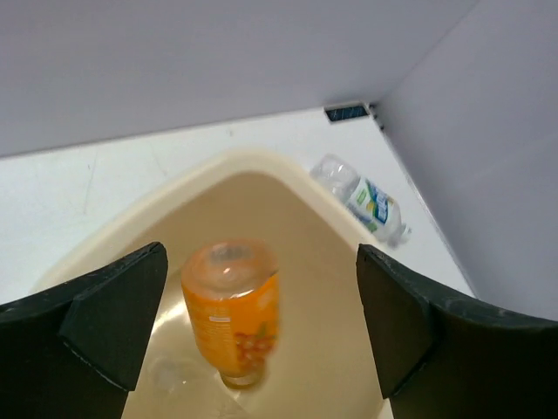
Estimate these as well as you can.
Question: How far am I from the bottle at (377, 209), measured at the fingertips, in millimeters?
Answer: 419

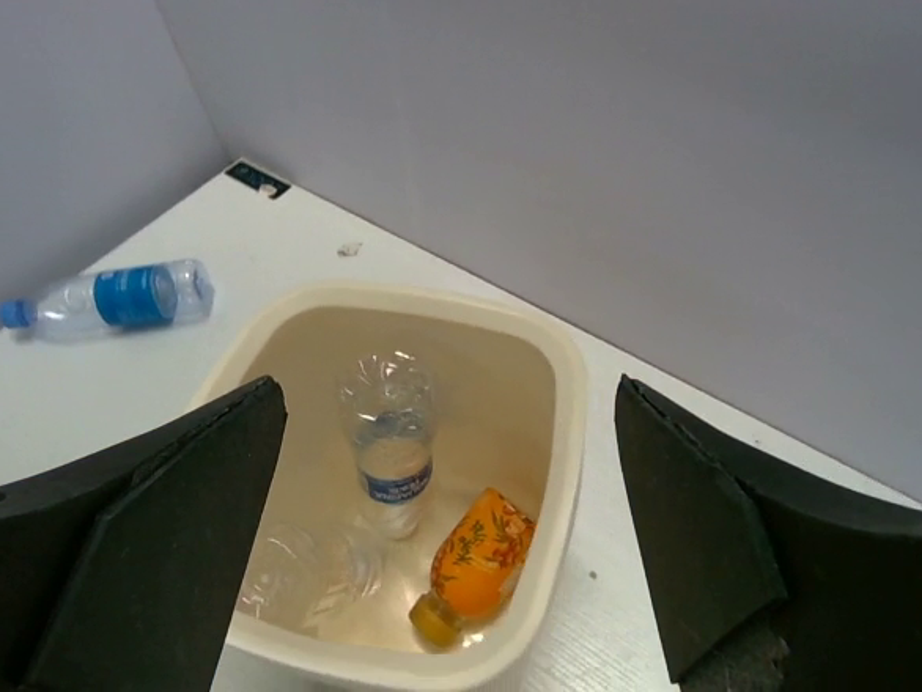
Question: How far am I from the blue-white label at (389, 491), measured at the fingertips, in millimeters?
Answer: 293

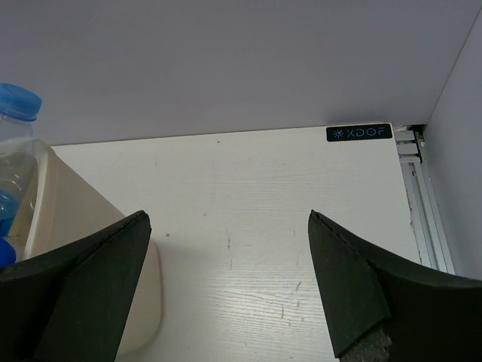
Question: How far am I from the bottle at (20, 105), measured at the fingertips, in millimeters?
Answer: 226

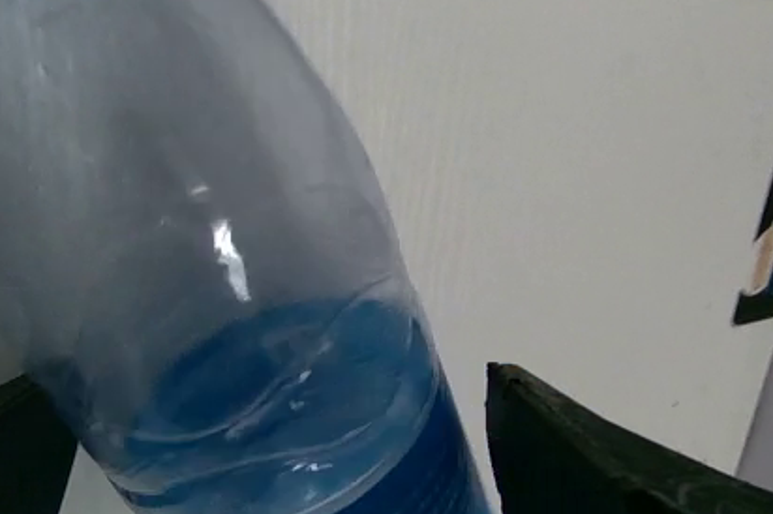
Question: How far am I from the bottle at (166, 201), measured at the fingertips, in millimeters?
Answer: 42

